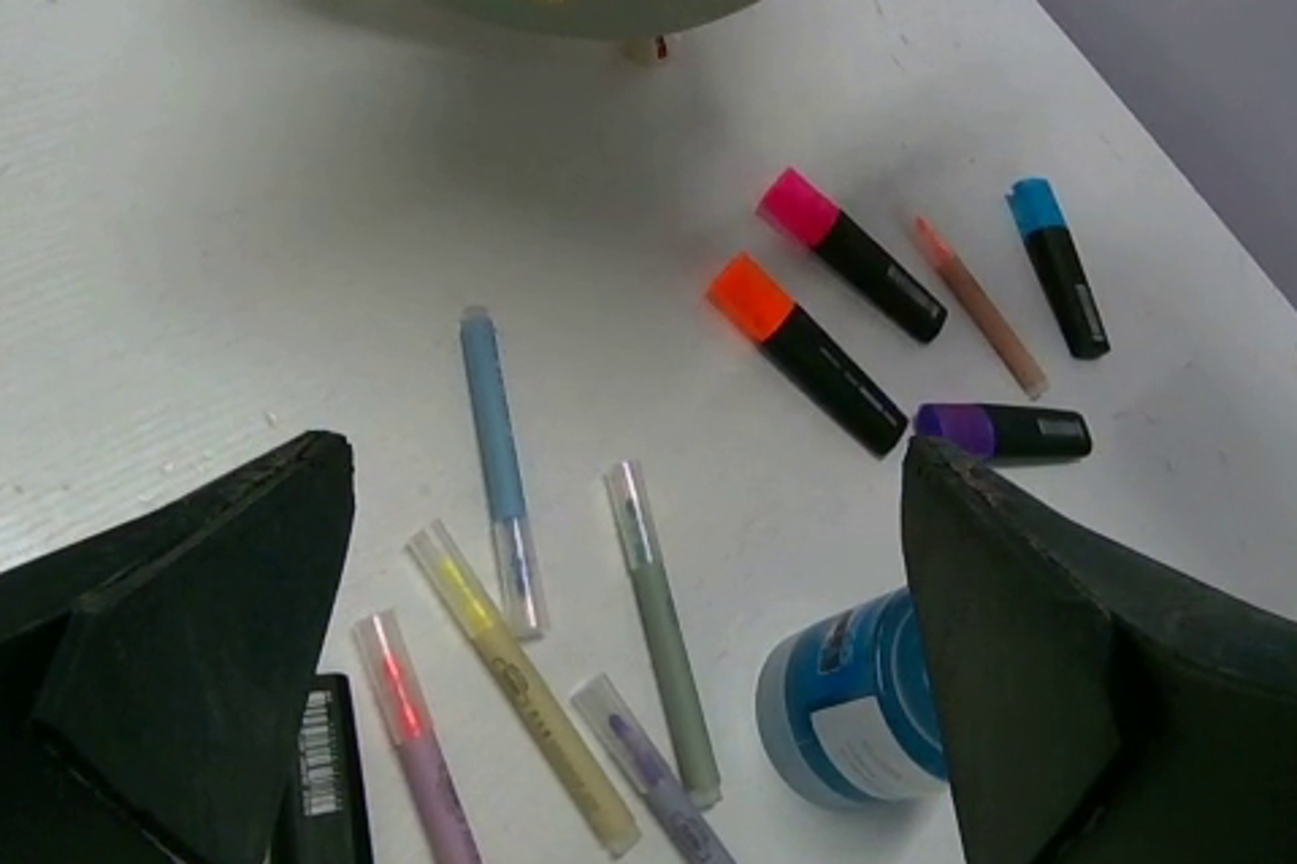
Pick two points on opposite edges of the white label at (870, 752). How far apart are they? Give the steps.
Actual size ≈ 3.6 cm
Endpoints: (835, 708), (906, 797)
Apparent size = √((906 − 835)² + (797 − 708)²) = 114 px
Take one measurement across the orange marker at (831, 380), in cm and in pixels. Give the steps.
Actual size ≈ 10.5 cm
Endpoints: (722, 271), (894, 443)
Apparent size = √((894 − 722)² + (443 − 271)²) = 243 px
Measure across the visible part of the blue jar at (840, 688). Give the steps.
Actual size ≈ 5.9 cm
Endpoints: (826, 622), (864, 802)
Apparent size = √((864 − 826)² + (802 − 622)²) = 184 px
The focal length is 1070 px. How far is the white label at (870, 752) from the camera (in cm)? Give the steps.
Depth = focal length × actual size ÷ apparent size = 1070 × 3.6 ÷ 114 = 33.8 cm
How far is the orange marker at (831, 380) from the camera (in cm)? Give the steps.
Depth = focal length × actual size ÷ apparent size = 1070 × 10.5 ÷ 243 = 46.2 cm
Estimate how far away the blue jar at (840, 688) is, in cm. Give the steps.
Depth = focal length × actual size ÷ apparent size = 1070 × 5.9 ÷ 184 = 34.3 cm
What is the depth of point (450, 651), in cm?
33.5
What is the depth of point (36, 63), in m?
0.360
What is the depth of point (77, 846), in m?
0.081
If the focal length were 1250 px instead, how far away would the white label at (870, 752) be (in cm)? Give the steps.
Depth = focal length × actual size ÷ apparent size = 1250 × 3.6 ÷ 114 = 39.5 cm
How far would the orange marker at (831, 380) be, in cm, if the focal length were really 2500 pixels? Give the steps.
Depth = focal length × actual size ÷ apparent size = 2500 × 10.5 ÷ 243 = 108.0 cm
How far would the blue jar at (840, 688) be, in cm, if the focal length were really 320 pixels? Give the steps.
Depth = focal length × actual size ÷ apparent size = 320 × 5.9 ÷ 184 = 10.3 cm
